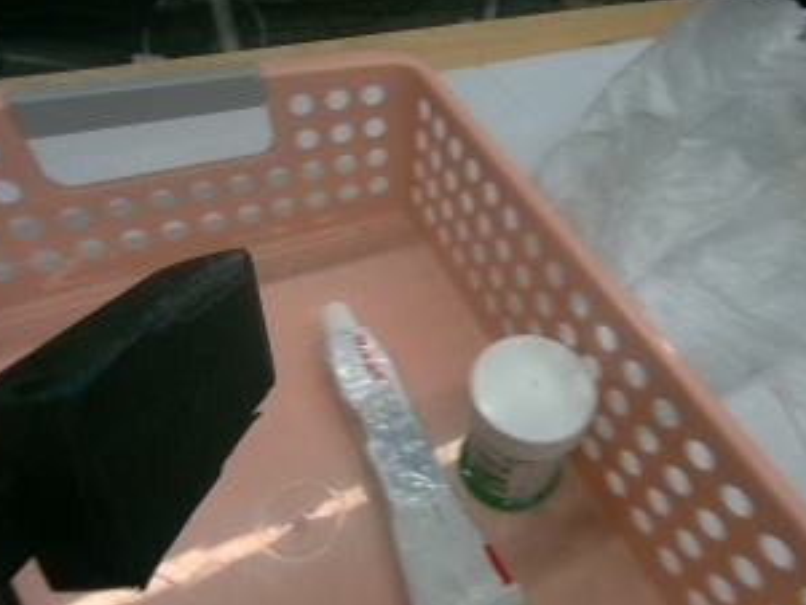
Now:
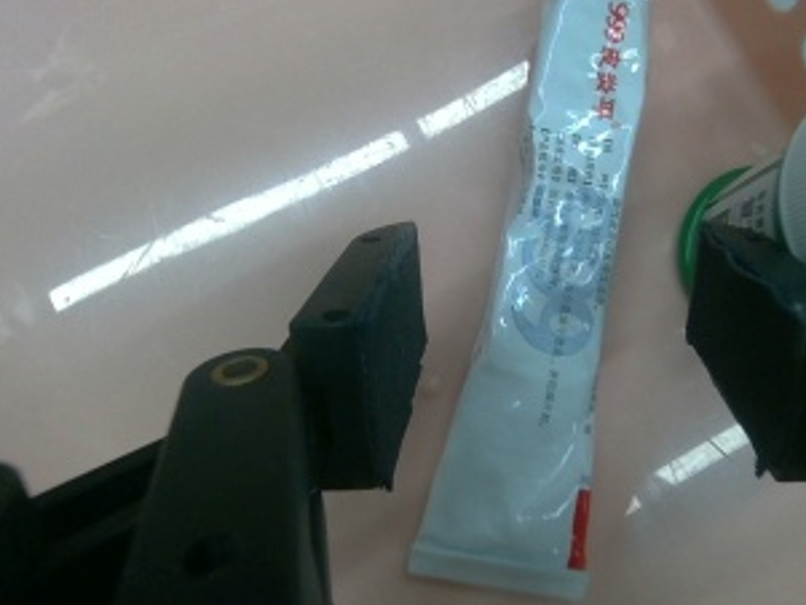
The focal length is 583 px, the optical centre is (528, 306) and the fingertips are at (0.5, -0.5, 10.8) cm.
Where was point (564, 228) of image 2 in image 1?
[391, 432]
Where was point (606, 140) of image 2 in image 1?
[387, 388]
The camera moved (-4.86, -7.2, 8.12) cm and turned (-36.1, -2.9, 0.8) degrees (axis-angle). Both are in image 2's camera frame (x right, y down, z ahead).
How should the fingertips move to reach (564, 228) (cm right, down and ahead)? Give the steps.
In image 1: (391, 432)
Lens distortion: small
Corrected for the turn = (391, 432) rotated by (36.1, 2.9, -0.8) degrees = (414, 50)
Disparity in y = 50 - 228 = -178 px
Pixels from centre = 50 - 306 = -256 px
Depth = (focal length * move down - pixels from centre * move ahead) / disparity = (583 * (-7.2) - (-256) * 8.12) / (-178) = (-4197.6 - (-2078.72)) / (-178) = -2118.88 / (-178) = 11.9 cm
Right of the camera = (x - centre x) * depth / focal length = (564 - 528) * 11.9 / 583 = 0.7 cm
Down from the camera = (y - centre y) * depth / focal length = (228 - 306) * 11.9 / 583 = -1.6 cm
From the fingertips = (right, down, depth) - fingertips = (0.7, -1.6, 11.9) - (0.5, -0.5, 10.8) = (0.2, -1.1, 1.1) cm
If I closed now, would that point be between the fingertips? maybe
